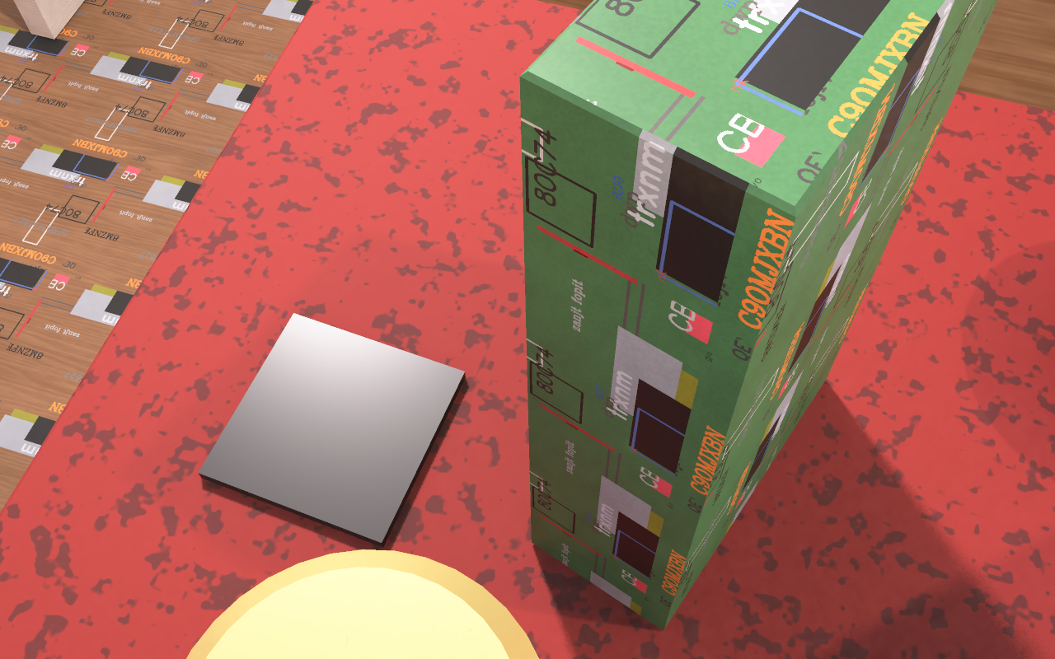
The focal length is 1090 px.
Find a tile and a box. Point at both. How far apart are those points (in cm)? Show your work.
Tile: pixel (335, 428), depth ≈ 30.8 cm
Box: pixel (705, 252), depth ≈ 14.9 cm
Gap in the image plane ≈ 8.8 cm
Depth gap = 30.8 − 14.9 = 15.9 cm
Distance = √(gap in the image plane² + depth gap²) = √(8.8² + 15.9²) = 18.2 cm
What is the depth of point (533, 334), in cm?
20.0
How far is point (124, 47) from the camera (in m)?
1.570
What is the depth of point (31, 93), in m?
1.525
